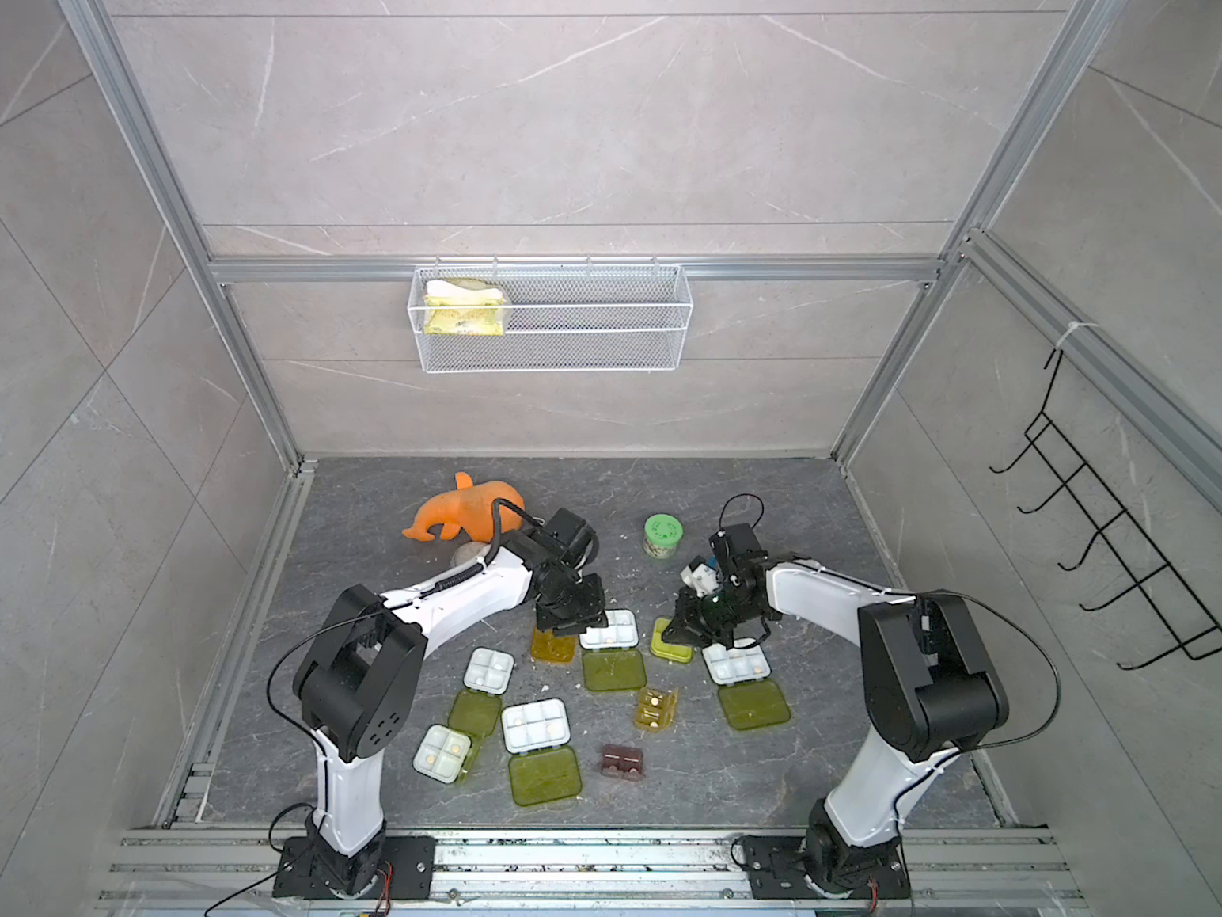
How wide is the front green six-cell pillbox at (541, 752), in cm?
9.0
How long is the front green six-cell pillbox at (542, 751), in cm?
14.3
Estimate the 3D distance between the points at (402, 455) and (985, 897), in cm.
117.0
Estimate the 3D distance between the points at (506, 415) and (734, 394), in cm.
46.0
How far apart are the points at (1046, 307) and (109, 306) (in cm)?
121.0
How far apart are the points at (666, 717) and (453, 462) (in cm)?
65.7
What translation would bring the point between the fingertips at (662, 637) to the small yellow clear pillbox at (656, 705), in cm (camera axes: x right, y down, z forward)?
-2.0, 9.3, -5.4
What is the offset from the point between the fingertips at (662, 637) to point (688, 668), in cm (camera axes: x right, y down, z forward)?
4.2, 5.0, -0.5
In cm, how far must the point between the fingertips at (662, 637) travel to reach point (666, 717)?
12.4
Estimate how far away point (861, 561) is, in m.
1.067
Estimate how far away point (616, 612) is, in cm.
98.1
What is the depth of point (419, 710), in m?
0.882
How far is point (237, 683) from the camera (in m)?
0.932
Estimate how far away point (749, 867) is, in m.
0.747
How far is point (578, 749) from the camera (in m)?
0.850
